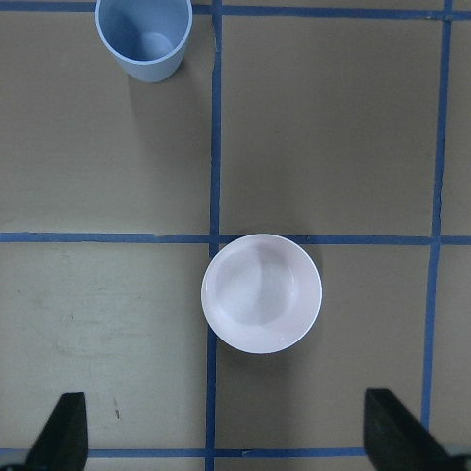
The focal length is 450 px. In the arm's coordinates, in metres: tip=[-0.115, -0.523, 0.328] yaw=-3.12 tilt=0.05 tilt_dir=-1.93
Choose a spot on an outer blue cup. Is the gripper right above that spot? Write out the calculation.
Outer blue cup: at (146, 33)
Where the gripper would land: (193, 271)
Error right in the image ≈ -0.047 m
Error up in the image ≈ 0.247 m
Image right, in the arm's axes = (cos(yaw), sin(yaw)) = (cos(-3.12), sin(-3.12)) = (-1.000, -0.022)
Image up, in the arm's axes = (-sin(yaw), cos(yaw)) = (0.022, -1.000)
Move = error right · image right + error up · image up = -0.047 · (-1.000, -0.022) + 0.247 · (0.022, -1.000) = (0.052, -0.246) m
Target = tip + move = (-0.115, -0.523) + (0.052, -0.246) = (-0.063, -0.769) m
Length of the move = √(0.052² + (-0.246)²) = 0.251 m
Lined up (within 0.02 m)? 0.251 ≥ 0.02, so no
